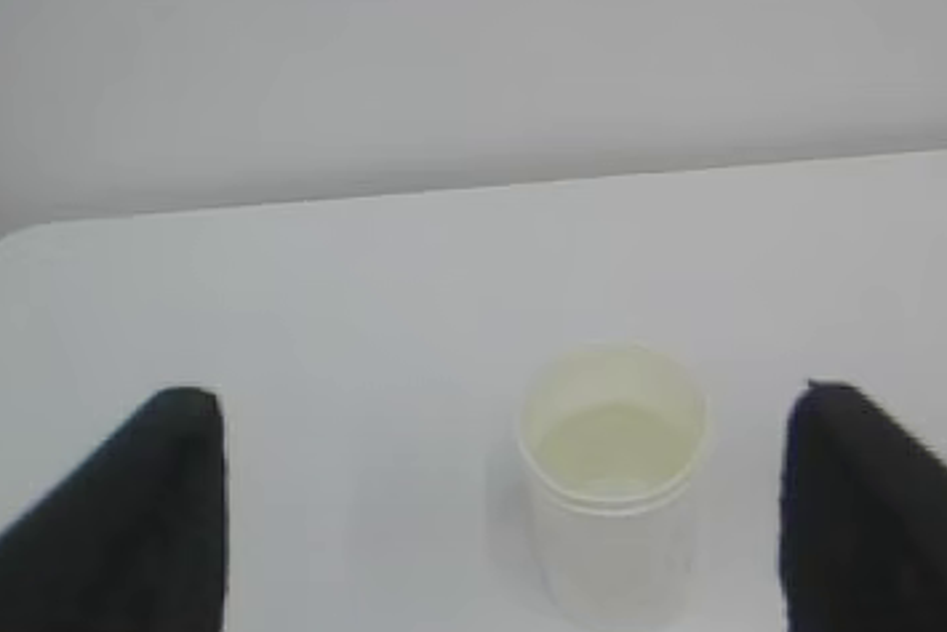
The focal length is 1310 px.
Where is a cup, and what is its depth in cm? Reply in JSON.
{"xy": [612, 420], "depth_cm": 48.6}
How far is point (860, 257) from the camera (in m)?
0.627
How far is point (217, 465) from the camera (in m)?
0.118
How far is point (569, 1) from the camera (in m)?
0.652
